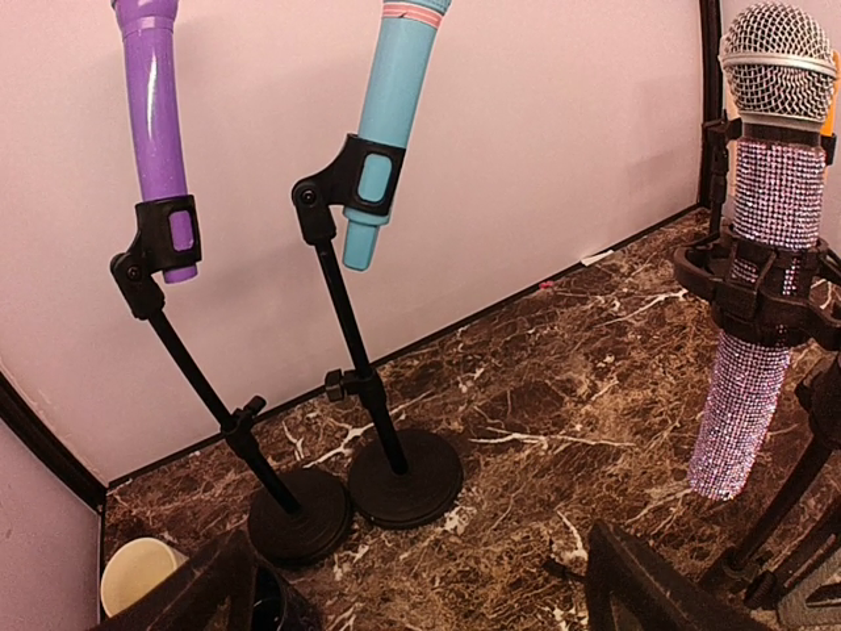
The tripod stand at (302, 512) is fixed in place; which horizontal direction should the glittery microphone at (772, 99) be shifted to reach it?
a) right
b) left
b
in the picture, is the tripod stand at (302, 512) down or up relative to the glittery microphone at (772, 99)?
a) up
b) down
b
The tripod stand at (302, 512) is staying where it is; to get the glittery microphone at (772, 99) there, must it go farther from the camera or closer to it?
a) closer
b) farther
b
